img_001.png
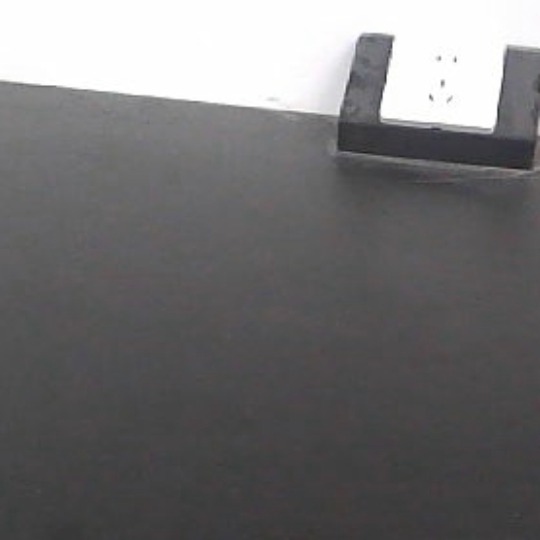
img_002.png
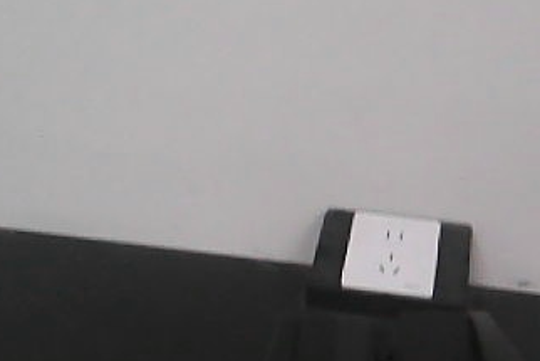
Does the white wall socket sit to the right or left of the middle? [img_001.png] right
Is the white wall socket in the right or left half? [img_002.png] right
